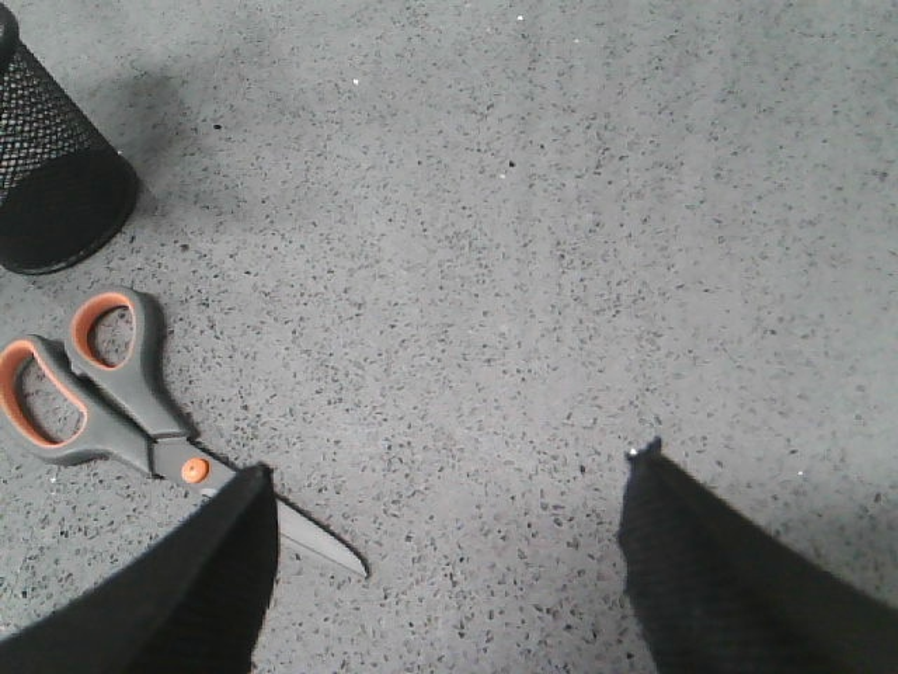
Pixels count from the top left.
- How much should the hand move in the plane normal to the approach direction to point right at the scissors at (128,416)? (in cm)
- Left: 13.6 cm; down: 6.9 cm
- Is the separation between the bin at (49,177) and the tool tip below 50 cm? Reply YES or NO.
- YES
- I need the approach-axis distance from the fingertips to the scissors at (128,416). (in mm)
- 163 mm
